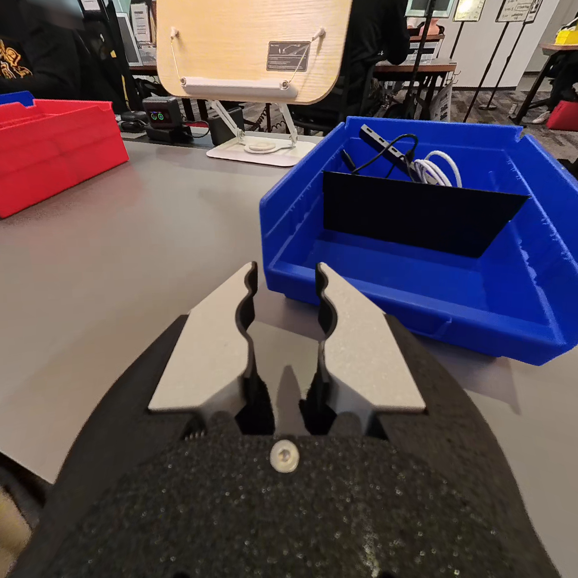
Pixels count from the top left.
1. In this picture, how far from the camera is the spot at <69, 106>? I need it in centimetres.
50.4
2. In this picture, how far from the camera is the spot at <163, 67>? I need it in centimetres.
45.2
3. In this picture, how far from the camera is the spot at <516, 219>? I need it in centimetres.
23.1
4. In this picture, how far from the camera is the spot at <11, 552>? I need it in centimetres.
16.9
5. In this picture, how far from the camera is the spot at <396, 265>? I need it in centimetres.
27.2
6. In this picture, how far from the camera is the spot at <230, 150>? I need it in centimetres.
56.2
